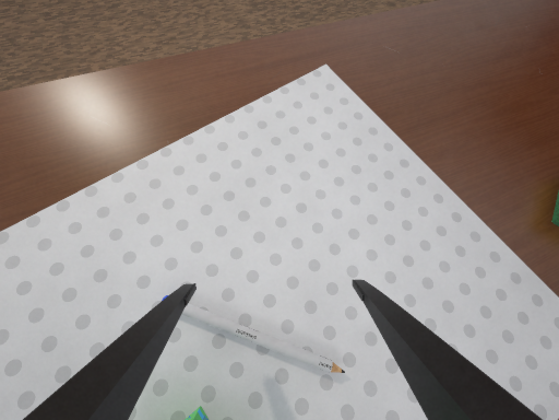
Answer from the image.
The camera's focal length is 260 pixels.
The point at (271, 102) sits 0.270 m from the camera.
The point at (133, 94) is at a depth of 0.258 m.
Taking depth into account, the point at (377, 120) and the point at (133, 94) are 0.253 m apart.
